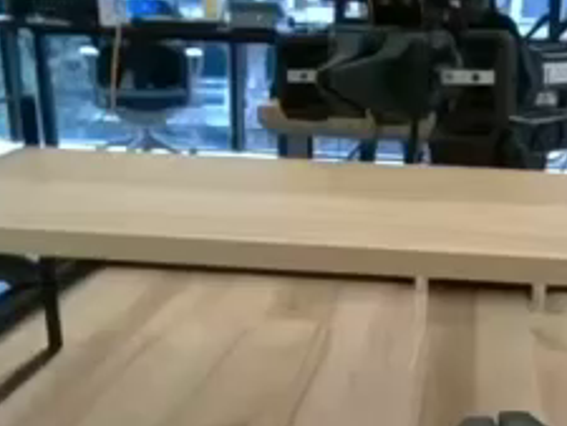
Could you work out the distance between the light-wood shelf at pixel (286, 225) and the spot at (409, 28) (cm)?
Answer:
It's about 26.4 centimeters.
Please verify whether the lens is less than 20 centimeters from the light-wood shelf at pixel (286, 225).
Answer:
no
Would the spot at (182, 376) be more than 80 centimeters from the camera in this shot?
Answer:
no
